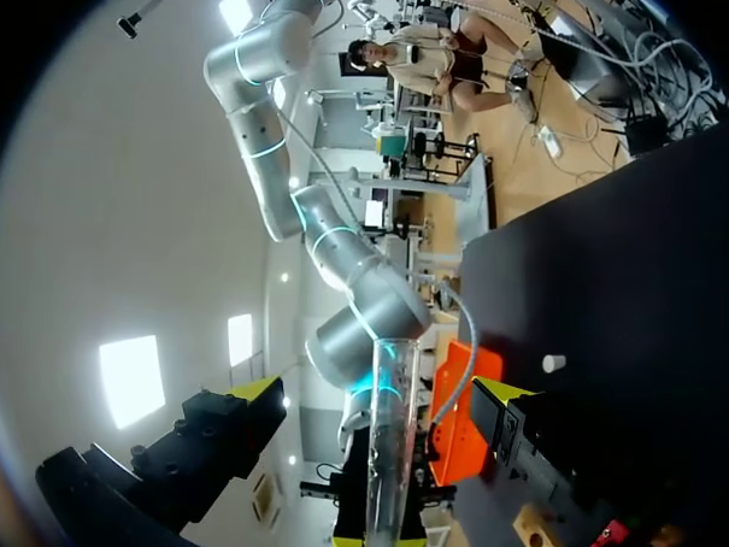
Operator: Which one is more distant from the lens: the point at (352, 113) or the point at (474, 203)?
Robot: Depth comparison of the point at (352, 113) and the point at (474, 203): the farther is the point at (352, 113).
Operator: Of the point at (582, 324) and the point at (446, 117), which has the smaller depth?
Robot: Looking at the point at (582, 324) and the point at (446, 117), the camera sits closer to the point at (582, 324).
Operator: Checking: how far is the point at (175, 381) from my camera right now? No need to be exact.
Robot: The point at (175, 381) sits 1.6 m from the camera.
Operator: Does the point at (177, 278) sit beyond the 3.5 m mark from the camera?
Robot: no
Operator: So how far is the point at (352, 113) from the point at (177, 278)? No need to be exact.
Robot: Going straight from the point at (352, 113) to the point at (177, 278) covers 5.2 m.
